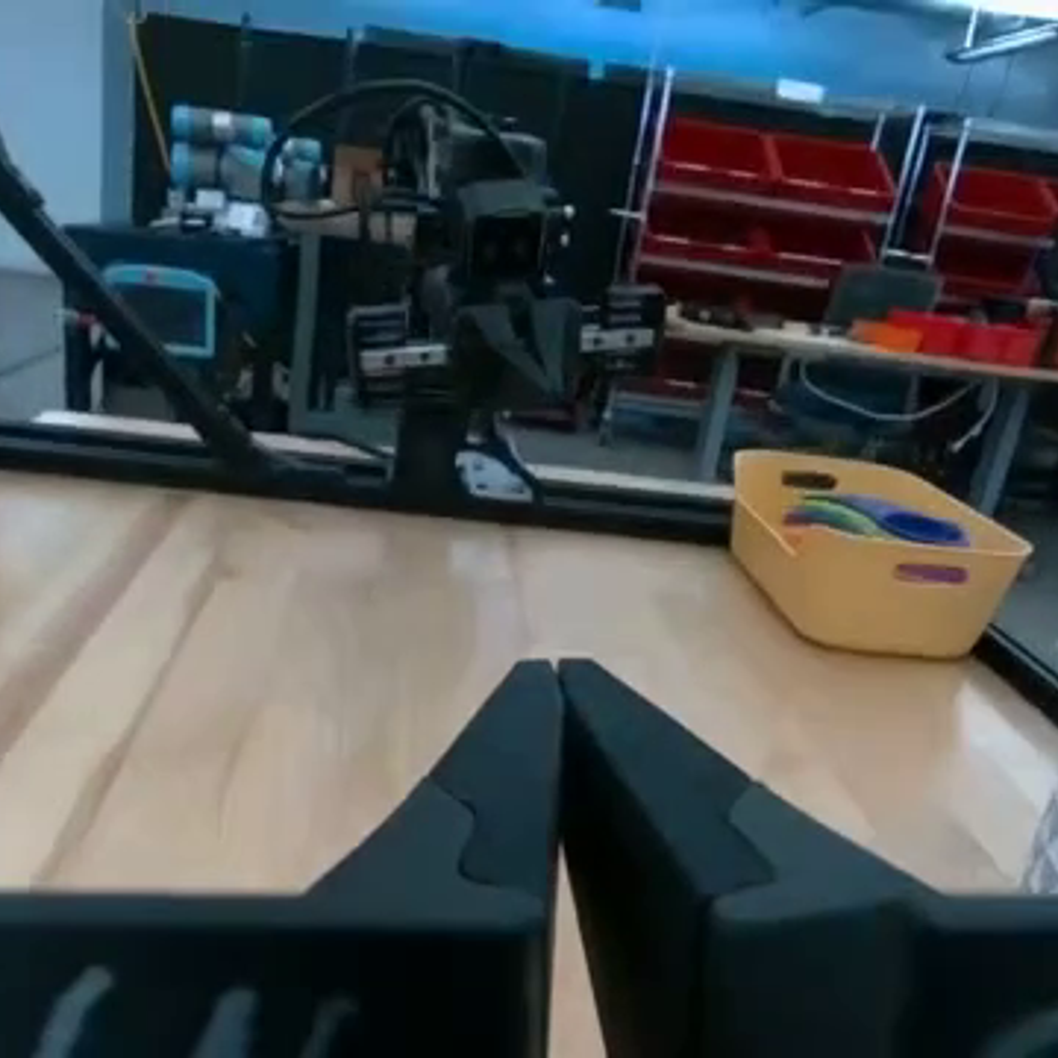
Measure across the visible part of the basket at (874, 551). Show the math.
True size ≈ 18.6 cm
Opposite edges: (731, 540), (1014, 576)
Size in pixels = sqrt((1014 - 731)^2 + (576 - 540)^2) = 285 px
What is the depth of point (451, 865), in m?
0.061
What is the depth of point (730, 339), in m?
3.385
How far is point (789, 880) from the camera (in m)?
0.059
